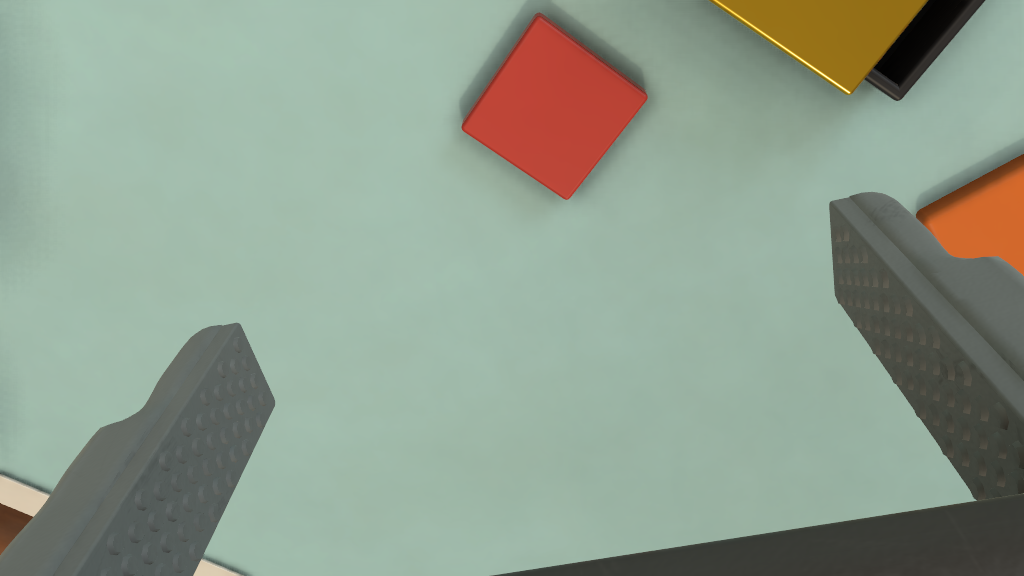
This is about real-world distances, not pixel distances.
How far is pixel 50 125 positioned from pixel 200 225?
72 millimetres

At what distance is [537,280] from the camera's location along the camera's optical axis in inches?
14.56

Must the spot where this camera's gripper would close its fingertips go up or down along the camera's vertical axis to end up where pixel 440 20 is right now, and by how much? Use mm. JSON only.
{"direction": "up", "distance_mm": 109}

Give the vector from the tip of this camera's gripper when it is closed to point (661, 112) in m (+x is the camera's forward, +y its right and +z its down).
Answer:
(0.180, 0.058, -0.076)

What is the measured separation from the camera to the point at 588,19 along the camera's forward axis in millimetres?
316

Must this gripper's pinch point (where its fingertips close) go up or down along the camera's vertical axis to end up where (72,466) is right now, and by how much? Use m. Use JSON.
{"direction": "down", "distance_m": 0.023}

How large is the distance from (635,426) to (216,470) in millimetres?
296

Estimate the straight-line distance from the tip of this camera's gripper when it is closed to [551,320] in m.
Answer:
0.228

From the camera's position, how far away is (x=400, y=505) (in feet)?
1.428

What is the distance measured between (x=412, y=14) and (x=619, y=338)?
0.173m

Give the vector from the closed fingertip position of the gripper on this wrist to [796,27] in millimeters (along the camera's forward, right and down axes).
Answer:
(134, 98, -97)

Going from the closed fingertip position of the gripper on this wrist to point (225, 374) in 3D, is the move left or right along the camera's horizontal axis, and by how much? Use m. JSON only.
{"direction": "left", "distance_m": 0.055}

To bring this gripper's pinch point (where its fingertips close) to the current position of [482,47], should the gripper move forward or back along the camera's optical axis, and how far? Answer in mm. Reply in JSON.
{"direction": "forward", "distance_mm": 169}

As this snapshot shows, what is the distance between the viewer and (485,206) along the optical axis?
35.3cm

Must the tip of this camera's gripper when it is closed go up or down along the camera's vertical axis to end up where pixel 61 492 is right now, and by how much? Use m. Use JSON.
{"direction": "down", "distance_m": 0.026}

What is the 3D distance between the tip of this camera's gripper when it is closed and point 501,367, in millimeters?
243

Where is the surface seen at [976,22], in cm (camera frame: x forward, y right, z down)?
(31.3, 18.1, -10.3)

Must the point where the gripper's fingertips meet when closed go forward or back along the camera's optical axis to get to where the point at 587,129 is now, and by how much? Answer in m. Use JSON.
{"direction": "forward", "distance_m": 0.174}

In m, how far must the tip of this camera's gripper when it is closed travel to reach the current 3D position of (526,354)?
0.238

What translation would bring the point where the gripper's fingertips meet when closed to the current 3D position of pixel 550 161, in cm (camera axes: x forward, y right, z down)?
(18.0, 1.2, -5.6)
